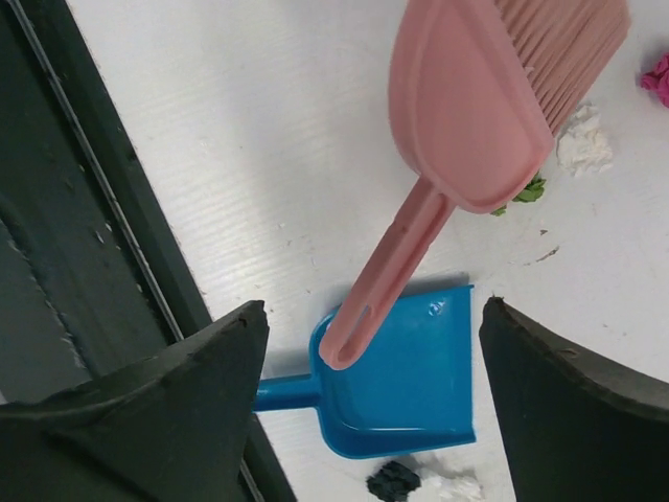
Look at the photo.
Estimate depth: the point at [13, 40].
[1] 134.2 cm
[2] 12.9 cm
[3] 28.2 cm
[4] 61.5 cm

3

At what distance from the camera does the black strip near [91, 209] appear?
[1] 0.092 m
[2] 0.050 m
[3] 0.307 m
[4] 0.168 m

3

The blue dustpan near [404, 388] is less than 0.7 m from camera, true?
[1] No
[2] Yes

2

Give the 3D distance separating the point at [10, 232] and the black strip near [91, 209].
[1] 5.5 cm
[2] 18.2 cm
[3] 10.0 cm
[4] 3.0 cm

1

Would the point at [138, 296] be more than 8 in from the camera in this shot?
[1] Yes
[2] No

1

